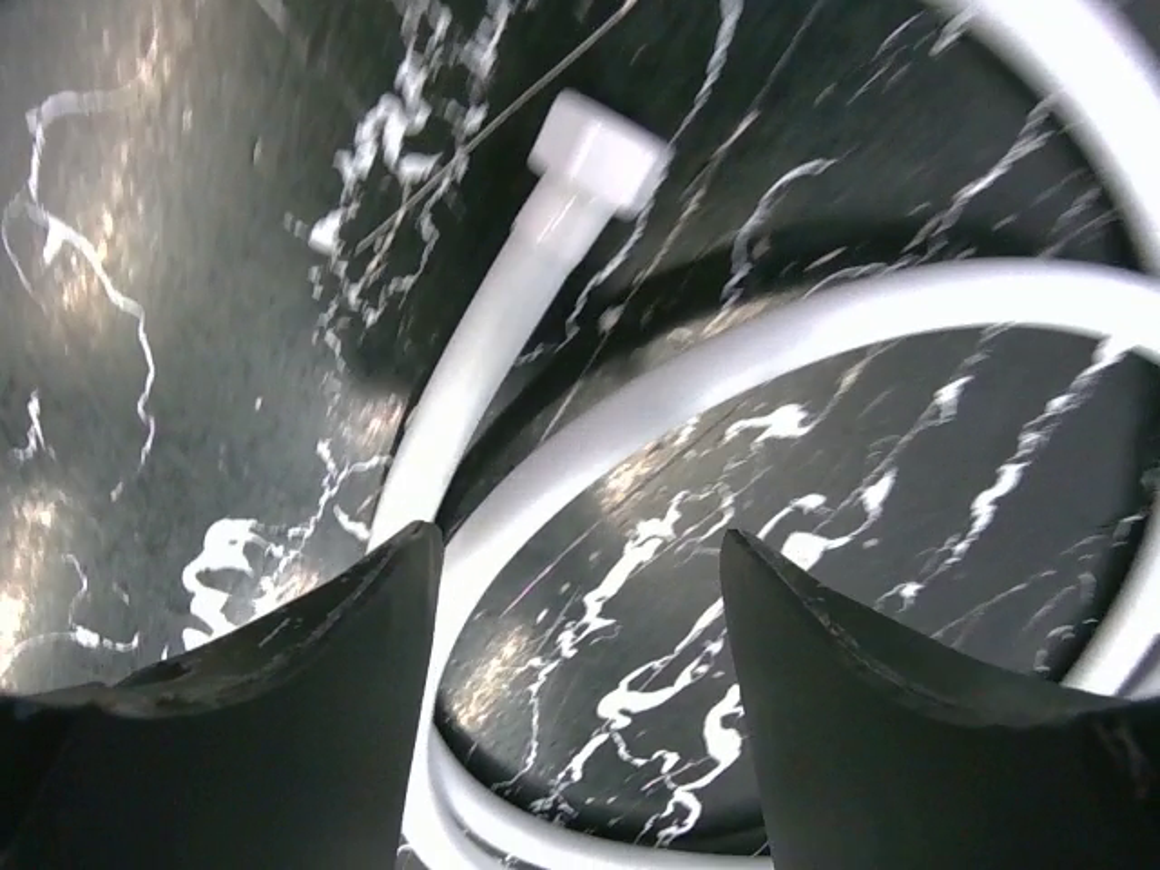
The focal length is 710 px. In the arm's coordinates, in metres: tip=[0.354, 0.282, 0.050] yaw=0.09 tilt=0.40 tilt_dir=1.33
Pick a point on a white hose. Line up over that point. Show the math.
White hose: at (1070, 46)
Where the gripper would land: (571, 500)
Gap right in the picture ≈ 0.106 m
Gap up in the picture ≈ 0.091 m
Picture right, in the arm's axes = (cos(yaw), sin(yaw)) = (cos(0.09), sin(0.09)) = (0.996, 0.090)
Picture up, in the arm's axes = (-sin(yaw), cos(yaw)) = (-0.090, 0.996)
Move = gap right · picture right + gap up · picture up = 0.106 · (0.996, 0.090) + 0.091 · (-0.090, 0.996) = (0.097, 0.100) m
Goal = tip + move = (0.354, 0.282) + (0.097, 0.100) = (0.451, 0.382) m
Distance to move = √(0.097² + 0.100²) = 0.139 m
Lined up already (within 0.02 m)? 0.139 ≥ 0.02, so no
